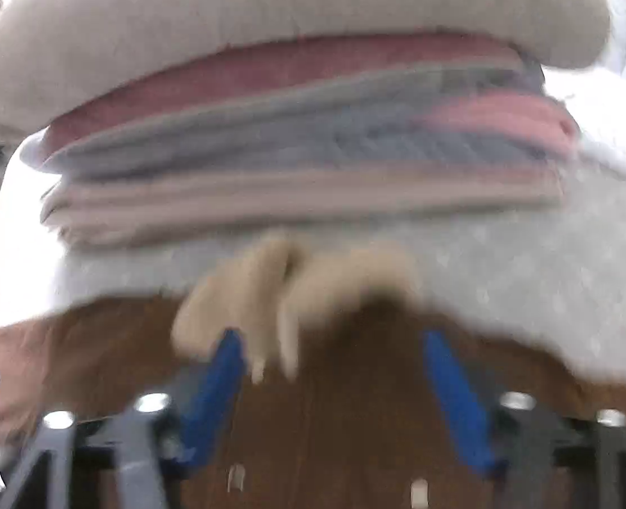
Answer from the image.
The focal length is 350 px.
### For the spot at pixel (99, 398) and the spot at pixel (593, 248), which is farther from the camera?
spot at pixel (593, 248)

### Hey, which is nearer the camera, the spot at pixel (118, 440) or the spot at pixel (334, 451)?
spot at pixel (118, 440)

### Of the two, the spot at pixel (594, 125) and the spot at pixel (207, 255), which is closest to the camera?
spot at pixel (207, 255)

### How far is the spot at pixel (162, 202) from where the picture was taken? In meters, please. Digits only.
0.460

